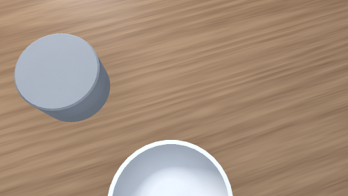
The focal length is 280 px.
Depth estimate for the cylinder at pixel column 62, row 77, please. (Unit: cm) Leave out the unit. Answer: 19.8
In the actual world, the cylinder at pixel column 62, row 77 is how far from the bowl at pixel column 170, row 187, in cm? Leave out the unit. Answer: 11.3
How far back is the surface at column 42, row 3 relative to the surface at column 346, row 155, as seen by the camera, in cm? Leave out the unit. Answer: 3.7
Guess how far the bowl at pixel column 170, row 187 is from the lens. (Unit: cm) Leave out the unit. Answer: 21.1
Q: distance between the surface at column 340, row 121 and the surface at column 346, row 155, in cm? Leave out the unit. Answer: 2.9
